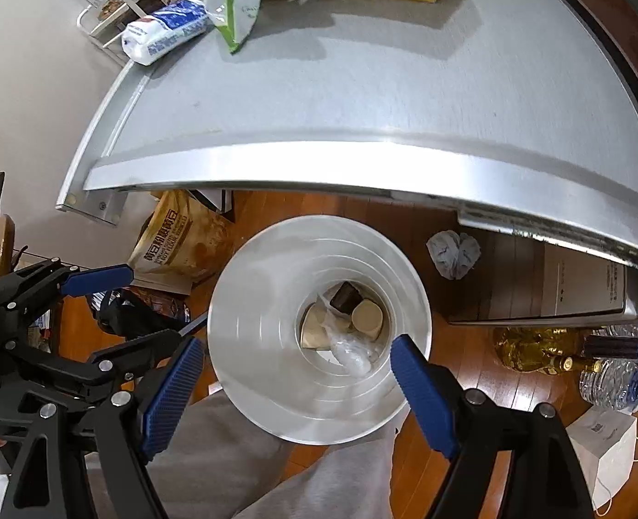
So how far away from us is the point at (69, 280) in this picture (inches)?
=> 5.5
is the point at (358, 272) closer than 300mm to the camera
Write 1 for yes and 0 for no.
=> 0
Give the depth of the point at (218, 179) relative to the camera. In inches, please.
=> 4.2
